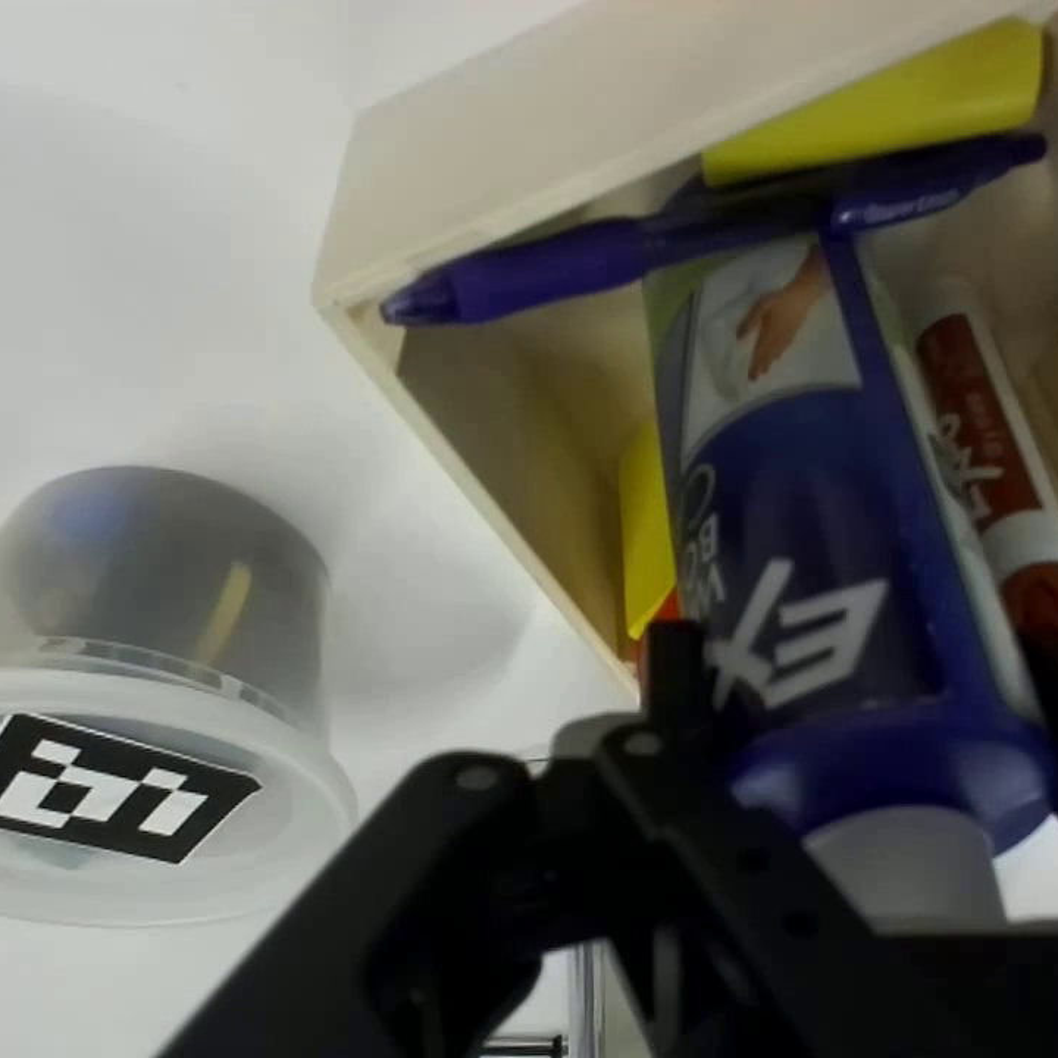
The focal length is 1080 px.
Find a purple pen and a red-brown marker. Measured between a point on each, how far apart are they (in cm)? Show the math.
Purple pen: pixel (625, 252), depth ≈ 18.9 cm
Red-brown marker: pixel (991, 454), depth ≈ 20.3 cm
Difference across the image ≈ 7.7 cm
Depth difference = 20.3 - 18.9 = 1.4 cm
Straight-line distance = sqrt(difference across the image^2 + depth difference^2) = sqrt(7.7^2 + 1.4^2) = 7.8 cm
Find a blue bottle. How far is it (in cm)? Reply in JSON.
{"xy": [800, 559], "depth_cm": 15.4}
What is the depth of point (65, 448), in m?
0.267
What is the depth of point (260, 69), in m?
0.204
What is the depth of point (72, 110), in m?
0.207
